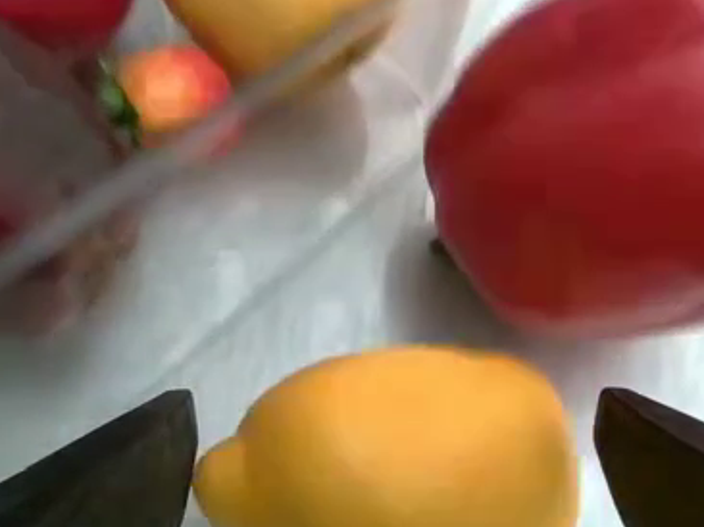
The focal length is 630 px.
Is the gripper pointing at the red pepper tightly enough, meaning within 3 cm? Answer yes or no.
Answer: No
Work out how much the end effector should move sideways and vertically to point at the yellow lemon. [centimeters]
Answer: 0.3 left / 0.0 down
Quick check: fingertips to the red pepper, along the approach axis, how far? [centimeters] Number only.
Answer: 1.6
